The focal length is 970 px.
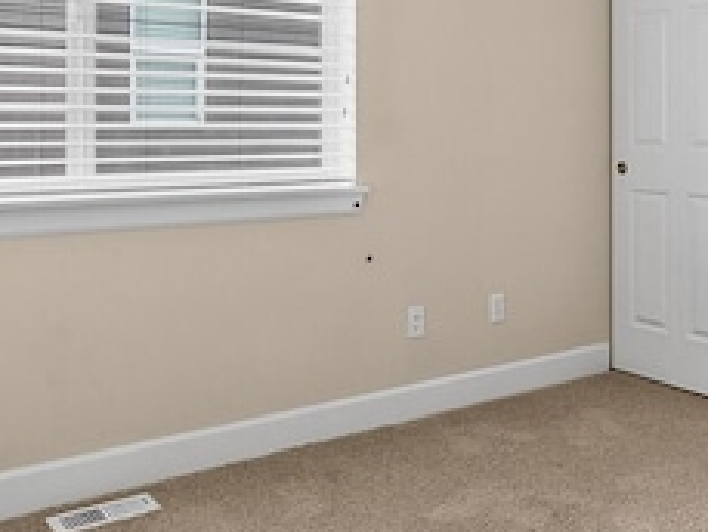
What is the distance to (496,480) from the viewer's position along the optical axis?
326cm

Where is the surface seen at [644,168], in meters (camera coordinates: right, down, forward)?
(1.31, -0.44, 4.22)

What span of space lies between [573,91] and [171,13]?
1.86 meters

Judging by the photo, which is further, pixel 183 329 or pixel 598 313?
pixel 598 313

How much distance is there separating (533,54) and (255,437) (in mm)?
1917

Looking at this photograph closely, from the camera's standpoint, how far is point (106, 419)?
10.8ft

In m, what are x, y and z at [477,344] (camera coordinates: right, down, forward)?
(0.53, 0.32, 4.08)

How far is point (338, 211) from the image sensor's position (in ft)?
11.9

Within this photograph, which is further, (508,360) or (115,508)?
(508,360)

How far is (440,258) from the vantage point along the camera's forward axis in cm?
392

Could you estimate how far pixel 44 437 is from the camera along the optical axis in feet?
10.4

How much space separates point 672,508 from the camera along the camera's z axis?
2.97 m

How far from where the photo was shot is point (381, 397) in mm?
3826

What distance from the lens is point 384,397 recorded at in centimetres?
383

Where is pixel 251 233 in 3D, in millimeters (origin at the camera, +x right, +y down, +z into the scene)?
(-337, -124, 3475)

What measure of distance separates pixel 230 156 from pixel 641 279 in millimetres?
1989

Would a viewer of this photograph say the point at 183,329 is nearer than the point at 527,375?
Yes

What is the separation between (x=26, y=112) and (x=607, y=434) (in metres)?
2.30

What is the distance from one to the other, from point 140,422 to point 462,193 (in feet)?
4.87

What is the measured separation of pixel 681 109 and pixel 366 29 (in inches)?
56.7

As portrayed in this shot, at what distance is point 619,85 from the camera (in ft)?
14.1
